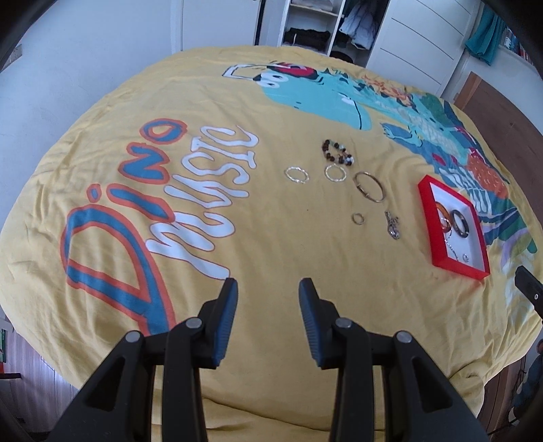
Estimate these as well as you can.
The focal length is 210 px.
Q1. What distance separates the yellow bedspread at (x=265, y=258) from the camera? [metres] Return JSON.
A1. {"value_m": 0.24}

Q2. If you stretched a string from the spot at pixel (x=109, y=280) straight to the yellow bedspread at (x=265, y=258), how long would it be? [metres] Return JSON.
A2. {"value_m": 0.19}

Q3. How far from the camera would you say the spot at pixel (x=276, y=192) is? [metres] Return JSON.
A3. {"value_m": 0.30}

